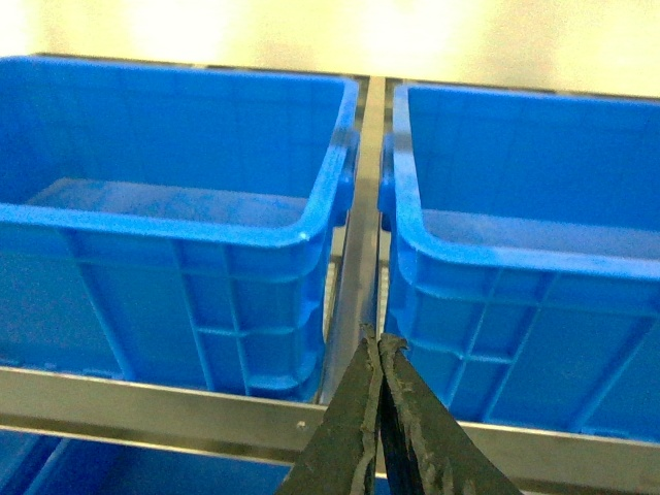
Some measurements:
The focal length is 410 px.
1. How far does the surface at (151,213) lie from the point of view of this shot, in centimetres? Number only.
52
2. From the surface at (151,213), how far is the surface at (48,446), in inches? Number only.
18
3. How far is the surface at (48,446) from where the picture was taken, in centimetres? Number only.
67
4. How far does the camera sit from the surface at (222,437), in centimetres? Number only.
33
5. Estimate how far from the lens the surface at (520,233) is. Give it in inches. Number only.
20
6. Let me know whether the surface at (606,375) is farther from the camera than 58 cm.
Nope
